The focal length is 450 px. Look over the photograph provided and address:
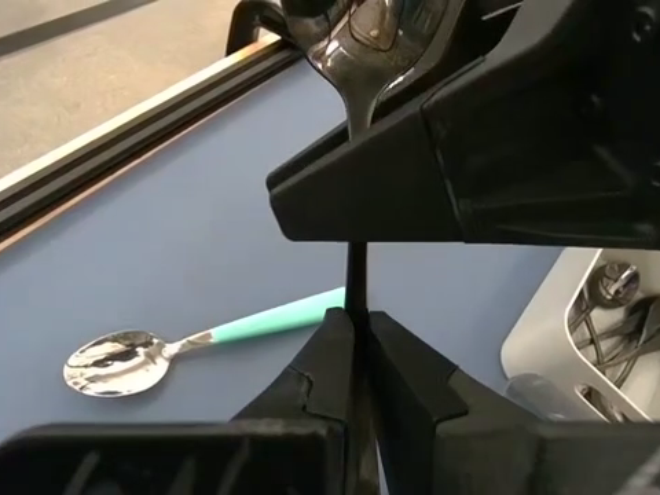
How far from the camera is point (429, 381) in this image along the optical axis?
0.069 metres

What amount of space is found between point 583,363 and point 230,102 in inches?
13.14

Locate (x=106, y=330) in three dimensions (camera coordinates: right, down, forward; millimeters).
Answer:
(-141, 52, 276)

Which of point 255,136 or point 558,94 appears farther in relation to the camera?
point 255,136

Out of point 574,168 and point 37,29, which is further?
point 37,29

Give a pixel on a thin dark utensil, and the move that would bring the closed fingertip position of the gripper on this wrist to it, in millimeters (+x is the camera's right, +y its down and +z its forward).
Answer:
(355,281), offset (-2, -13, -7)

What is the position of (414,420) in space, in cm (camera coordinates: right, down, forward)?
(1.3, 2.6, 6.6)

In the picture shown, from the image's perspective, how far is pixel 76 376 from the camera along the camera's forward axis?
0.792 ft

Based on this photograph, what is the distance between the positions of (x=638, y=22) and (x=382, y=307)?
283 mm

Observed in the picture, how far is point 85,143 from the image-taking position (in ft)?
1.027

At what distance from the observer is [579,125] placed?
0.082 m

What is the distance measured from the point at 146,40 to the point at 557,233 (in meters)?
1.690

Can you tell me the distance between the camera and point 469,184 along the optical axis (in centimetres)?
9.0

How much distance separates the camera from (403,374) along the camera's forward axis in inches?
2.86

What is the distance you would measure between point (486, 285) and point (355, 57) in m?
0.319

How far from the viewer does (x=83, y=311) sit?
0.277 m

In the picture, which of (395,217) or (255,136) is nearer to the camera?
(395,217)

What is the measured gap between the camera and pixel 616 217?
8.7 centimetres
